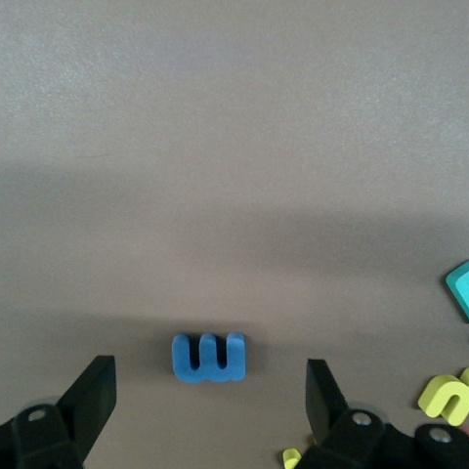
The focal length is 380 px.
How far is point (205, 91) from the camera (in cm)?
16.8
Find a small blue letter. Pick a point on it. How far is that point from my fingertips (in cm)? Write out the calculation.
Where the fingertips would meet: at (210, 381), depth ≈ 16.4 cm
Small blue letter: at (208, 358), depth ≈ 19.0 cm
Ahead = object depth - fingertip depth = 19.0 - 16.4 = 2.6 cm
Right of the fingertips ≈ -0.3 cm
Down from the fingertips ≈ -0.2 cm
Total distance = √(ahead² + right² + down²) = √(2.6² + (-0.3)² + (-0.2)²) = 2.6 cm
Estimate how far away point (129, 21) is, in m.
0.161
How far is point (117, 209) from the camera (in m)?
0.179
